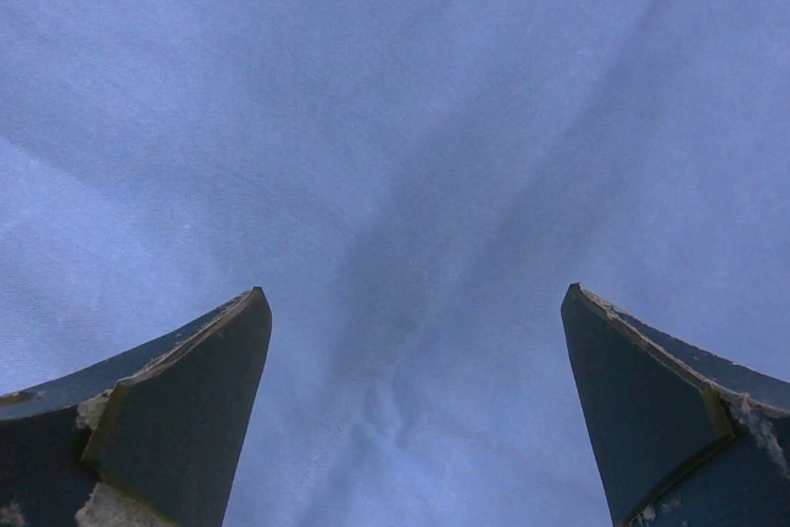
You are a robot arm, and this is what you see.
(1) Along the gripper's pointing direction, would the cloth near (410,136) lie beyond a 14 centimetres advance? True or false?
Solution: false
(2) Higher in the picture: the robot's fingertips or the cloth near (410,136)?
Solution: the cloth near (410,136)
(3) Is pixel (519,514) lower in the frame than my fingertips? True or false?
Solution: true
